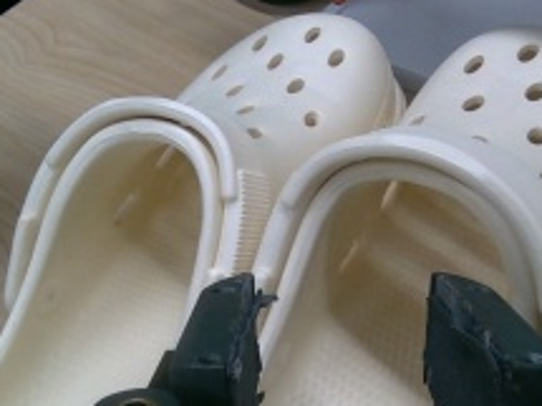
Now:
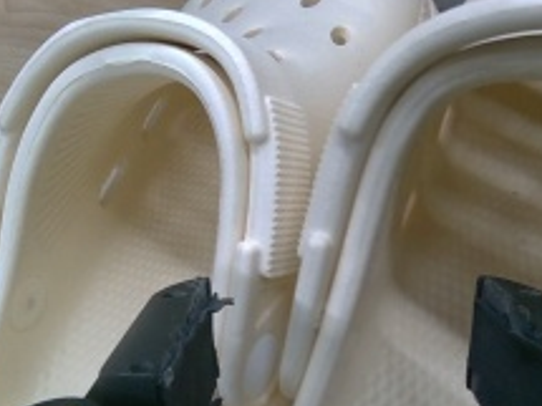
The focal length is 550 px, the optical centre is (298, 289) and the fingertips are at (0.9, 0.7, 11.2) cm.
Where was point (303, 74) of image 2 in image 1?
[275, 148]
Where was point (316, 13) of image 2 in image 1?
[297, 99]
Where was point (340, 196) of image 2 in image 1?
[279, 246]
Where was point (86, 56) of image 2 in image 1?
[117, 123]
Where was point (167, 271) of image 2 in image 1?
[161, 282]
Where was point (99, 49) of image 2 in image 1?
[127, 120]
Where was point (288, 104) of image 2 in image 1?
[256, 174]
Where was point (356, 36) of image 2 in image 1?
[324, 121]
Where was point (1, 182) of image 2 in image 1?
[43, 203]
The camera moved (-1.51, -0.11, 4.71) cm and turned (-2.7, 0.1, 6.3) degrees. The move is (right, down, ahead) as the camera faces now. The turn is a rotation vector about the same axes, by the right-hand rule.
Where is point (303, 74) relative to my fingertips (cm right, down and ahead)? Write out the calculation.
In image 1: (275, 148)
Lens distortion: small
With the camera's turn undone = (275, 148) rotated by (2.7, -0.1, -6.3) degrees = (257, 124)
Parallax in y = 124 - 74 = 50 px
Pixels from centre = 124 - 289 = -165 px
Depth = (focal length × move down - pixels from centre × move ahead) / parallax = (550 × (-0.11) - (-165) × 4.71) / 50 = (-60.5 - (-777.15)) / 50 = 716.65 / 50 = 14.3 cm
Right of the camera = (x - centre x) × depth / focal length = (303 - 298) × 14.3 / 550 = 0.1 cm
Down from the camera = (y - centre y) × depth / focal length = (74 - 289) × 14.3 / 550 = -5.6 cm
From the fingertips = (right, down, depth) - fingertips = (0.1, -5.6, 14.3) - (0.9, 0.7, 11.2) = (-0.8, -6.3, 3.1) cm
Between the fingers? no
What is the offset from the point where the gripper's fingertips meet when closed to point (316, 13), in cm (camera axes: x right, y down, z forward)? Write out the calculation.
In image 1: (297, 99)
Lens distortion: small
With the camera's turn undone = (297, 99) rotated by (2.7, -0.1, -6.3) degrees = (273, 71)
Parallax in y = 71 - 13 = 58 px
Pixels from centre = 71 - 289 = -218 px
Depth = (focal length × move down - pixels from centre × move ahead) / parallax = (550 × (-0.11) - (-218) × 4.71) / 58 = (-60.5 - (-1026.78)) / 58 = 966.28 / 58 = 16.7 cm
Right of the camera = (x - centre x) × depth / focal length = (316 - 298) × 16.7 / 550 = 0.5 cm
Down from the camera = (y - centre y) × depth / focal length = (13 - 289) × 16.7 / 550 = -8.4 cm
From the fingertips = (right, down, depth) - fingertips = (0.5, -8.4, 16.7) - (0.9, 0.7, 11.2) = (-0.4, -9.1, 5.5) cm
Between the fingers? no
